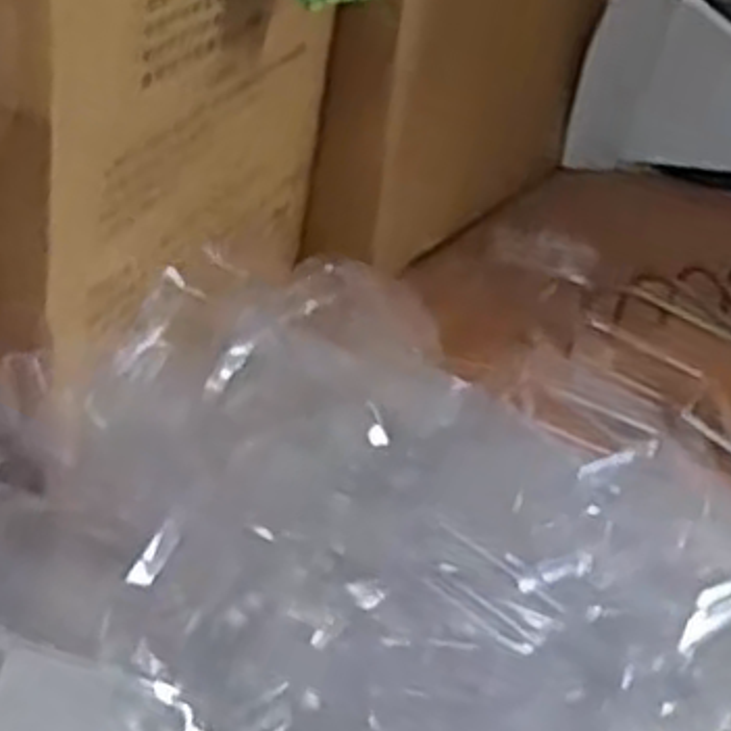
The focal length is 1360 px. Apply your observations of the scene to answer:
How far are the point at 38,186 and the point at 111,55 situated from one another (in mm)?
64

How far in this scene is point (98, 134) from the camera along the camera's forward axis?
56.8cm

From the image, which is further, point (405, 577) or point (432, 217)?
point (432, 217)

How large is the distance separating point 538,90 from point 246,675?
1.775ft

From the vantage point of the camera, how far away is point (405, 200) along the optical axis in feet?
2.735

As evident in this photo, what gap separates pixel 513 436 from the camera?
62.1 centimetres

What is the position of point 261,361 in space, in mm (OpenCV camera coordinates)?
(-49, -2, 640)

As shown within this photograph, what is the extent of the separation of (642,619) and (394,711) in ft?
0.387

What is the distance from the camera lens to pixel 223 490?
1.959ft

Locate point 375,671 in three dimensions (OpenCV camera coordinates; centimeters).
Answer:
(0.3, 12.3, 55.9)

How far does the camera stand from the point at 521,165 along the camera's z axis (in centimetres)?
97.0

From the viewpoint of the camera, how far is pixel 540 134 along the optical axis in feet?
3.225

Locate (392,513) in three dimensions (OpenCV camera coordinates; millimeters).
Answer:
(11, 64, 606)

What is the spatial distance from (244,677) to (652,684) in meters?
0.168

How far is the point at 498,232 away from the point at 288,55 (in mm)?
242

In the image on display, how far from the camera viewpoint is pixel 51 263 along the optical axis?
0.570 m

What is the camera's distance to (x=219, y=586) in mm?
579

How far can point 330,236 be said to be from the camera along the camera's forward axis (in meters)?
0.833

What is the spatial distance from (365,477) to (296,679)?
0.102 meters
